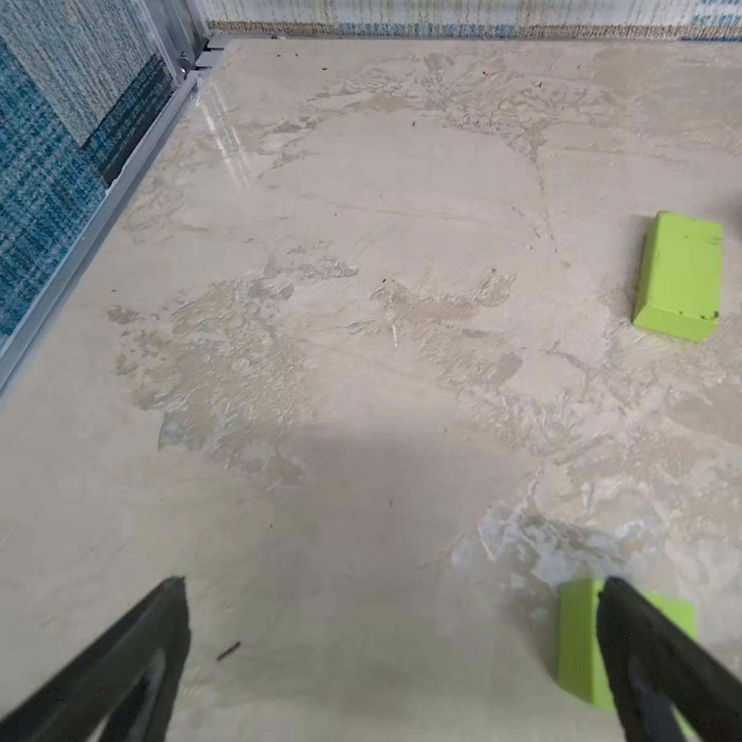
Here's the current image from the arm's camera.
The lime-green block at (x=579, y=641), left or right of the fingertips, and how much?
5.5 centimeters to the right
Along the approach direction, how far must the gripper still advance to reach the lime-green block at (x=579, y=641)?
1.2 centimeters
